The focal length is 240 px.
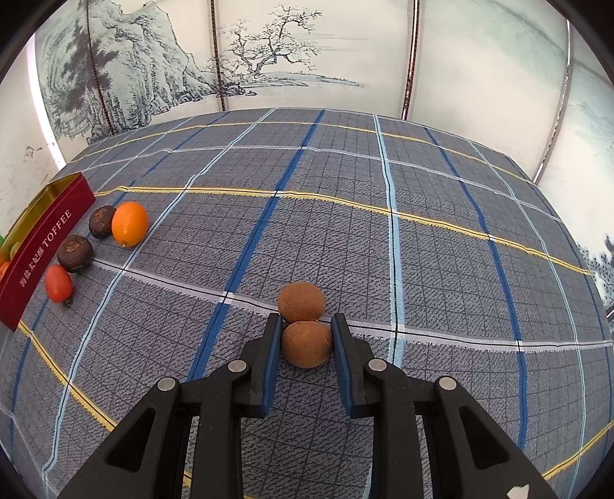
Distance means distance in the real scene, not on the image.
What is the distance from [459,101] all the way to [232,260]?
24.39 inches

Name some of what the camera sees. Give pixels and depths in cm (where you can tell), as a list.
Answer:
- small red tomato (58, 283)
- brown longan (306, 344): 10.1 cm
- kumquat (129, 223): 15.3 cm
- painted screen (269, 58)
- plaid cloth (384, 230): 17.7 cm

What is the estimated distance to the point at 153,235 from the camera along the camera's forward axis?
0.179m

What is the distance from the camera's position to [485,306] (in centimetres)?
13.1

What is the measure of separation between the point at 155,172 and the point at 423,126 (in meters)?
0.487

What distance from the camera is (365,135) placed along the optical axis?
0.312 m

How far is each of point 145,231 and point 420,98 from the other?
0.606m

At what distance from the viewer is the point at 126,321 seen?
0.126 m

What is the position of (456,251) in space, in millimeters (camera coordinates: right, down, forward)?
(123, -7, 163)

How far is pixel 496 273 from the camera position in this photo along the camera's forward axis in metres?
0.149

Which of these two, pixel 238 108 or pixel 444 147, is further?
pixel 238 108

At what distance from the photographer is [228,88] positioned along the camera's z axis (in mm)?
497

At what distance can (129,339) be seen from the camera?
0.117 metres

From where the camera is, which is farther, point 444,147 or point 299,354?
point 444,147

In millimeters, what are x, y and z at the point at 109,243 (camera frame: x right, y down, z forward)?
(-195, -17, 175)

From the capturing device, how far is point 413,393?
64 millimetres

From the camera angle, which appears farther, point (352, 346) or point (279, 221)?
point (279, 221)

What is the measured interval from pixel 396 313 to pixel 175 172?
0.952ft
